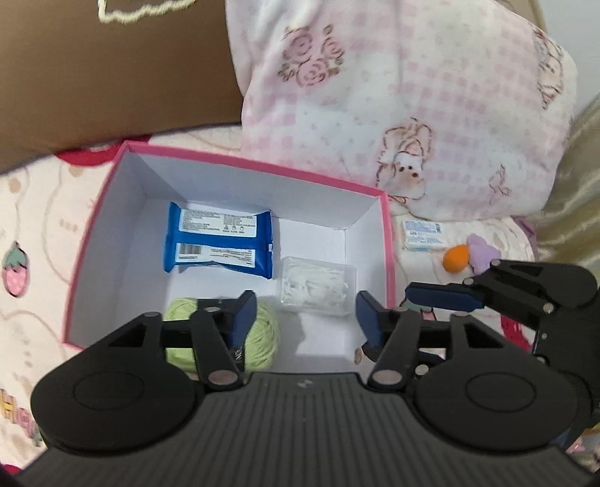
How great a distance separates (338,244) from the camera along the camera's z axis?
369mm

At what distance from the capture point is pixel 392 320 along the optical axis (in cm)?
9.9

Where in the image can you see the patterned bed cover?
(33, 225)

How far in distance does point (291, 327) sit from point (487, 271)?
0.723 feet

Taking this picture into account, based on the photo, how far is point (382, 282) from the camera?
267mm

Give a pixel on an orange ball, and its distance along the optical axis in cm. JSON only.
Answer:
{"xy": [456, 259], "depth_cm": 37.8}

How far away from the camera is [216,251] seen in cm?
29.8

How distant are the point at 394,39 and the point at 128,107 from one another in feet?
1.087

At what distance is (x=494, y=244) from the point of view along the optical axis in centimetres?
44.4

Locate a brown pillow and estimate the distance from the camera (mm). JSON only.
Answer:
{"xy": [112, 75], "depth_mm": 243}

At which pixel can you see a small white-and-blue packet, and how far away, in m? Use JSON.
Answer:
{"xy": [422, 234], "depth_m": 0.383}

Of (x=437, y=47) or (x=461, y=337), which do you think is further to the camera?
(x=437, y=47)

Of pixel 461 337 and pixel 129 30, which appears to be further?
pixel 129 30

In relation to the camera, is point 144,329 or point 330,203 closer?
point 144,329

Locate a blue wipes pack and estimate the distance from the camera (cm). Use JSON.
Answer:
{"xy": [219, 240], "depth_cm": 30.4}

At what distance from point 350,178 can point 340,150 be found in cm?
3.8

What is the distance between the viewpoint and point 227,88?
306 mm

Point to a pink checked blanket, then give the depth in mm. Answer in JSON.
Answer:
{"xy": [394, 94], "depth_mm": 282}

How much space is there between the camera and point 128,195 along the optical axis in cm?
26.6

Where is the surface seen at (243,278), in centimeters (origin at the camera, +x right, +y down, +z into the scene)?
(-6.7, 5.6, 31.7)

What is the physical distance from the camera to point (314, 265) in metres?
0.322

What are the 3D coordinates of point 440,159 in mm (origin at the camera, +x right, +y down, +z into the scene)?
(194, -100, 351)

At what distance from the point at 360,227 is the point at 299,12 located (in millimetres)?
255
